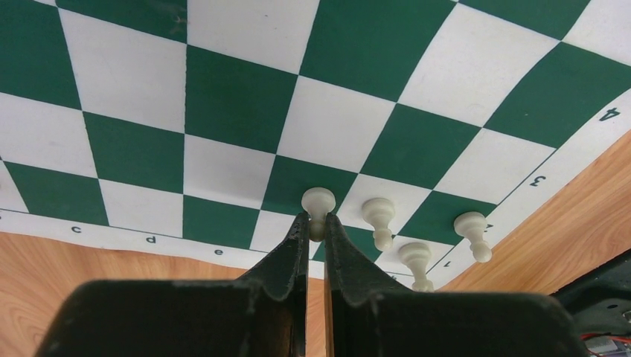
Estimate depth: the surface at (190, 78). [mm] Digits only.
110
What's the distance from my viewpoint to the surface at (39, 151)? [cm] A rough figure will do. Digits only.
13
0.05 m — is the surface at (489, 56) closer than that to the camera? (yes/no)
no
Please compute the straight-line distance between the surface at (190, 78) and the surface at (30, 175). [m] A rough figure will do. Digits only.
0.10
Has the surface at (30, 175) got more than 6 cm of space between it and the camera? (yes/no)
yes
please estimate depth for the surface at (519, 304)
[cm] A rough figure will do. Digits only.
3
